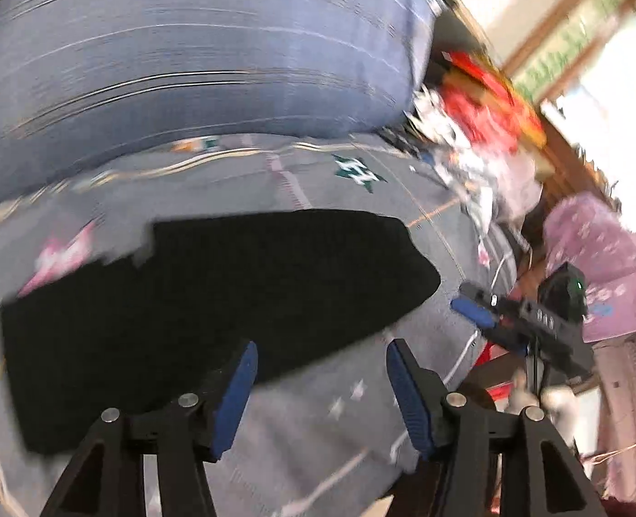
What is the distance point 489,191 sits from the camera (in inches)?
21.97

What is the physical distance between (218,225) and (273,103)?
0.273 meters

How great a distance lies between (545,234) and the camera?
29.37 inches

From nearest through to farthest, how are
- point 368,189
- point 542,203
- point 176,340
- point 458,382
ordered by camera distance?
point 176,340 < point 458,382 < point 368,189 < point 542,203

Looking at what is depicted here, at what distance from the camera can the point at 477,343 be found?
388 mm

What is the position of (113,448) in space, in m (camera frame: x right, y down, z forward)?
(-0.054, 0.048, 0.045)

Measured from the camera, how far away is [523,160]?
0.606m

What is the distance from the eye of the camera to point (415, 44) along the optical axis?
0.486 meters

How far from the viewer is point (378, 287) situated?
1.002 feet

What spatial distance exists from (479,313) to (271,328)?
23.1cm

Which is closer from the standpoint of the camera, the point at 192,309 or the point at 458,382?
the point at 192,309

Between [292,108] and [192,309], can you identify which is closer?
[192,309]

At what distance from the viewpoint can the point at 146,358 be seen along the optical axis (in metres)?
0.162

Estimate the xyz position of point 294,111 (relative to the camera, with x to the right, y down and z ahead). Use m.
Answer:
(-0.042, -0.258, 0.445)

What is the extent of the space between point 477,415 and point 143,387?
0.194 meters

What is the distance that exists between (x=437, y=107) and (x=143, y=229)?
0.753m

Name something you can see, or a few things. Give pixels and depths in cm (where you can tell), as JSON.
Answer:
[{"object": "pink cover", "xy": [612, 275]}, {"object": "grey patterned bedspread", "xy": [324, 444], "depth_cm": 20.6}, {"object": "big blue-grey pillow", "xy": [187, 55], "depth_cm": 26.4}]

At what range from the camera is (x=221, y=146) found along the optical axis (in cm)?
37.9
